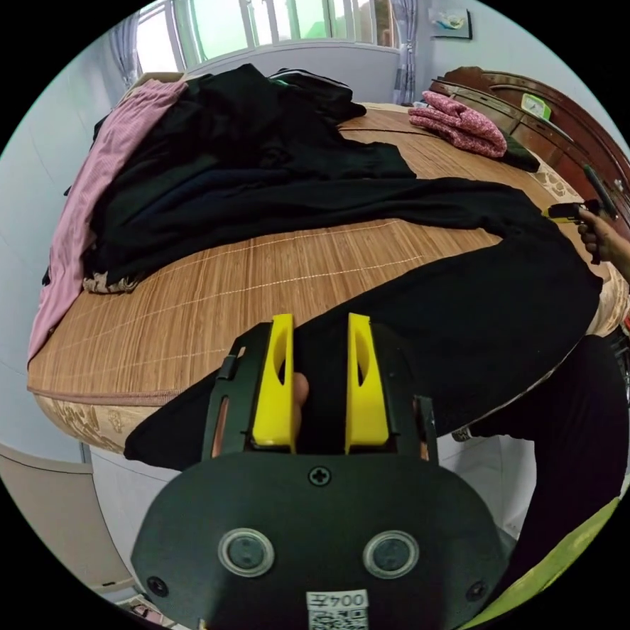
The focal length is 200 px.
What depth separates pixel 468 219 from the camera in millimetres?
348

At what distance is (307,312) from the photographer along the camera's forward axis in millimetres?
272

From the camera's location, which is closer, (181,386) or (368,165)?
(181,386)

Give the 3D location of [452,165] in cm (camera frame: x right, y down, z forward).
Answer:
(51.0, -56.5, 51.7)

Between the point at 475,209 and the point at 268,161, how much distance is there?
1.748ft

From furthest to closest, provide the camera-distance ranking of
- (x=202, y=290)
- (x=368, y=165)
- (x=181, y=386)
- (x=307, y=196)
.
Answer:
(x=368, y=165)
(x=307, y=196)
(x=202, y=290)
(x=181, y=386)

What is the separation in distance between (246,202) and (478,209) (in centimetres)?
54.8

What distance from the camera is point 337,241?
34.0cm

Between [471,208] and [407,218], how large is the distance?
211mm

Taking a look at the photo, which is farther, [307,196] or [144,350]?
[307,196]

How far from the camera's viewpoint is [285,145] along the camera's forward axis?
411 mm

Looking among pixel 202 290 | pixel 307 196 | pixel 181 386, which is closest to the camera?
pixel 181 386

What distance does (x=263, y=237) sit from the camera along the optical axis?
36.3 centimetres

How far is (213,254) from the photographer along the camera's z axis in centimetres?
35.4

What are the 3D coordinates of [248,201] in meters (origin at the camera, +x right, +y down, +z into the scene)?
(-0.134, -0.229, 0.357)

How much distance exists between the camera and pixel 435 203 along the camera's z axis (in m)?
0.37

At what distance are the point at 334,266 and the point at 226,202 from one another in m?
0.28

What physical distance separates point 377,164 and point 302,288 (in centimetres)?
47.4

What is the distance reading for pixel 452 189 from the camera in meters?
0.40

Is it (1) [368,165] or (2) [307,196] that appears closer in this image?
(2) [307,196]

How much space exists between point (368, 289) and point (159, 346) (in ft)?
1.12

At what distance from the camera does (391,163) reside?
0.47 m

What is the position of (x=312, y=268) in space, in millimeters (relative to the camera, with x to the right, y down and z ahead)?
(-5, -74, 313)
